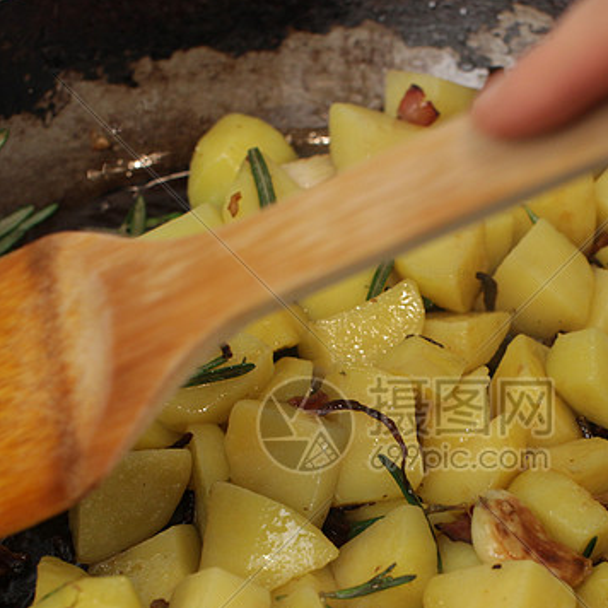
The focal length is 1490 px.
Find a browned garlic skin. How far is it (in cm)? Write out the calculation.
Position in the image: (521, 538)
Endpoints: (473, 509), (586, 576)
Size in the image = sqrt((586 - 473)**2 + (576 - 509)**2) = 131 px
Actual size ~ 3.2 cm
Depth = focal length * actual size / size in the image = 1490 * 3.2 / 131 = 36.4 cm
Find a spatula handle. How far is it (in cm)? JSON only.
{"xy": [484, 161], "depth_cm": 27.8}
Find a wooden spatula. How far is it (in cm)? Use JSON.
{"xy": [173, 303], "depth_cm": 31.4}
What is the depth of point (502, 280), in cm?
41.5
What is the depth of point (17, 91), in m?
0.438
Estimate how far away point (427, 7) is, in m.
0.460
